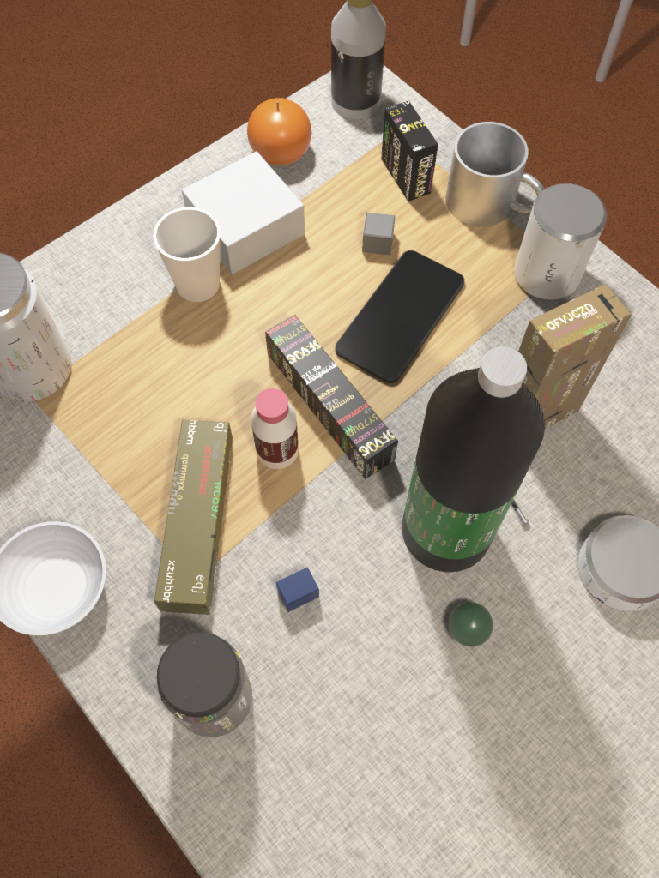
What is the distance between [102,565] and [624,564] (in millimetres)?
477

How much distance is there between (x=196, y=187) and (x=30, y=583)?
46.1 cm

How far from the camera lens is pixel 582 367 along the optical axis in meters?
0.812

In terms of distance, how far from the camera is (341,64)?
40.67 inches

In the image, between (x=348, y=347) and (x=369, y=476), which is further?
(x=348, y=347)

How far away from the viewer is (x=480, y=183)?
965 millimetres

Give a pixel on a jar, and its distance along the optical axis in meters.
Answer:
(204,684), 0.690 meters

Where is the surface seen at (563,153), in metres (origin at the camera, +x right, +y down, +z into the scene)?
(0.598, -0.731, 2.274)

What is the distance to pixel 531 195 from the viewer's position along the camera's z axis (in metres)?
1.048

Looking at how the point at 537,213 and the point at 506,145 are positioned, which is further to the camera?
the point at 506,145

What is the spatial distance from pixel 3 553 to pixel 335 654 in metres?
0.320

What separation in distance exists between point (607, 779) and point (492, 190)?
60.5 centimetres

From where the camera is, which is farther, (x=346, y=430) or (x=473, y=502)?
(x=346, y=430)

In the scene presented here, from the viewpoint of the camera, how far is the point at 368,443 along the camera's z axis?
85.4 centimetres

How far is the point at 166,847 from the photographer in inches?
61.65

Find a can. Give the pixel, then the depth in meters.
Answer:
(622, 562), 0.815 meters

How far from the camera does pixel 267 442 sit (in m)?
0.838

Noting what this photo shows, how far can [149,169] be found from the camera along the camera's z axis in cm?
224.6

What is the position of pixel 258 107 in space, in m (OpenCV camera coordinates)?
(-0.081, -0.382, 1.024)
